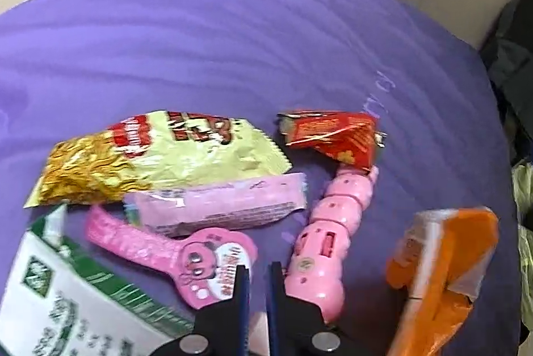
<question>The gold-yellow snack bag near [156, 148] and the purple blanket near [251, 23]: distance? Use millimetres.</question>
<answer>~240 millimetres</answer>
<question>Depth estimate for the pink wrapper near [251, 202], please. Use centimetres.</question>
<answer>The depth is 20.5 centimetres.</answer>
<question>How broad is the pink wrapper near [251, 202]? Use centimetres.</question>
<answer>I'd put it at 2.5 centimetres.</answer>
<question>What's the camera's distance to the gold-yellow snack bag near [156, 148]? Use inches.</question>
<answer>The camera is 7.5 inches from the gold-yellow snack bag near [156, 148].</answer>
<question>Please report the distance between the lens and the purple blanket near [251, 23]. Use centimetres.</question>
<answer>Roughly 35.7 centimetres from the viewpoint.</answer>
